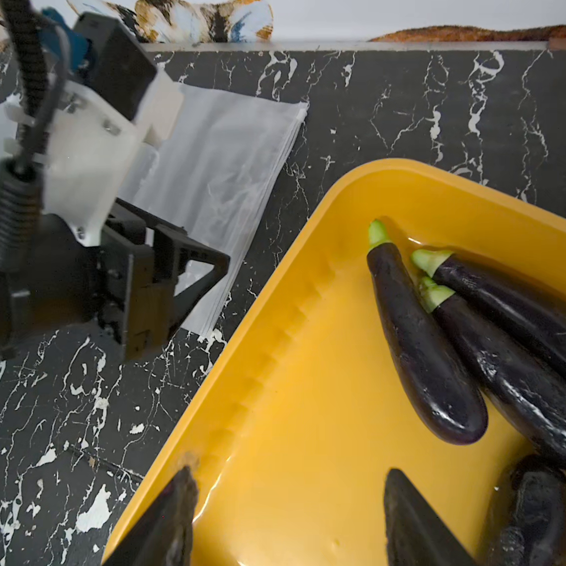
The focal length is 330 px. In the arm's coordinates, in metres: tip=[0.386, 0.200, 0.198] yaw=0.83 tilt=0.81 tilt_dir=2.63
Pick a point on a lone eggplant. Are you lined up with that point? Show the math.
Lone eggplant: pixel (533, 520)
Going straight down, the gripper lands at: (343, 441)
Offset right in the image ≈ 0.111 m
Offset up in the image ≈ -0.035 m
Image right, in the arm's axes = (cos(yaw), sin(yaw)) = (cos(0.83), sin(0.83)) = (0.675, 0.738)
Image up, in the arm's axes = (-sin(yaw), cos(yaw)) = (-0.738, 0.675)
Move = offset right × image right + offset up × image up = 0.111 × (0.675, 0.738) + (-0.035) × (-0.738, 0.675) = (0.101, 0.058) m
New position = tip + move = (0.386, 0.200) + (0.101, 0.058) = (0.487, 0.258) m
Distance to move = √(0.101² + 0.058²) = 0.116 m
Lined up (within 0.02 m)? 0.116 ≥ 0.02, so no
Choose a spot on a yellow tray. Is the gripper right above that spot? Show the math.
Yellow tray: pixel (316, 433)
Going straight down, the gripper lands at: (343, 441)
Offset right in the image ≈ -0.021 m
Offset up in the image ≈ 0.005 m
Image right, in the arm's axes = (cos(yaw), sin(yaw)) = (cos(0.83), sin(0.83)) = (0.675, 0.738)
Image up, in the arm's axes = (-sin(yaw), cos(yaw)) = (-0.738, 0.675)
Move = offset right × image right + offset up × image up = -0.021 × (0.675, 0.738) + 0.005 × (-0.738, 0.675) = (-0.018, -0.012) m
New position = tip + move = (0.386, 0.200) + (-0.018, -0.012) = (0.368, 0.188) m
Distance to move = √((-0.018)² + (-0.012)²) = 0.022 m
Lined up (within 0.02 m)? 0.022 ≥ 0.02, so no
